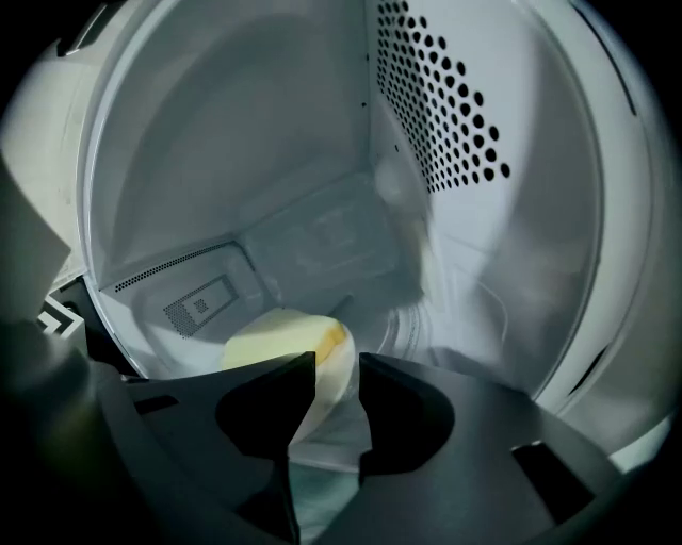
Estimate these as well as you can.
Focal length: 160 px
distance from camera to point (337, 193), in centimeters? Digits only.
23.1

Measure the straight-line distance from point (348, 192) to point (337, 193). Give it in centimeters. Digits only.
1.8

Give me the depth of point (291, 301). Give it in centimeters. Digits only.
31.3

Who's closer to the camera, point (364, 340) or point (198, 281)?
point (364, 340)

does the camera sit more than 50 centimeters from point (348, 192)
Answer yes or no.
No.

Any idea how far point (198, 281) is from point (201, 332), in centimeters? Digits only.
8.3

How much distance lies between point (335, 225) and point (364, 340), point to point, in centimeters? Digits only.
17.8

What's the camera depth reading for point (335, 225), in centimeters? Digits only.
25.1

